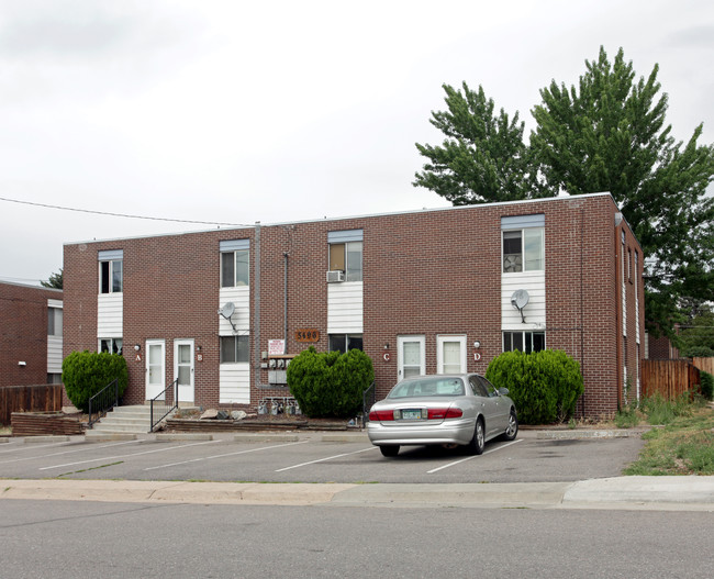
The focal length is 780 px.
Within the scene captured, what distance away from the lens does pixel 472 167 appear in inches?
1444

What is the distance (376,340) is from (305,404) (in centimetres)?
285

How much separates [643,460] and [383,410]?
14.1 feet

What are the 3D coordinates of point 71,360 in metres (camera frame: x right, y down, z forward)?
(-9.56, 2.39, 26.28)

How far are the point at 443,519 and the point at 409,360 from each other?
14.4 m

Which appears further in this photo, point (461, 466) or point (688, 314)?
point (688, 314)

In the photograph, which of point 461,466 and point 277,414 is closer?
point 461,466

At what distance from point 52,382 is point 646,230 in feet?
93.2

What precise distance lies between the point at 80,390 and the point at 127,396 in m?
1.58

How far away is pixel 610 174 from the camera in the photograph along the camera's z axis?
3241 cm

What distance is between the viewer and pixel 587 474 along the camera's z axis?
11180 mm

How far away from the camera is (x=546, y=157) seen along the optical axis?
33.6 meters

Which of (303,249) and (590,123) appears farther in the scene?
(590,123)

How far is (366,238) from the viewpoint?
23641 millimetres

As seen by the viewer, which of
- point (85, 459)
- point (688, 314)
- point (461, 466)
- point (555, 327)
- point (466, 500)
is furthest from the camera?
point (688, 314)

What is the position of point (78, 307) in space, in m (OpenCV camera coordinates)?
(-10.01, 0.63, 28.16)

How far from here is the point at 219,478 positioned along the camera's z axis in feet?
42.7

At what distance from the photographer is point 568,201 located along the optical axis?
2139 cm

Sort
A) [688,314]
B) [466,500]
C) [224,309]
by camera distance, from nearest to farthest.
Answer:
[466,500] < [224,309] < [688,314]

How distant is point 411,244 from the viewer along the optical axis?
23031mm

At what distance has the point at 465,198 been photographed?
3822 cm

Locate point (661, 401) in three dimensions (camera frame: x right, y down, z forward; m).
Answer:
(9.01, 3.31, 23.16)

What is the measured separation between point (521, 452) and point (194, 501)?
20.2 feet
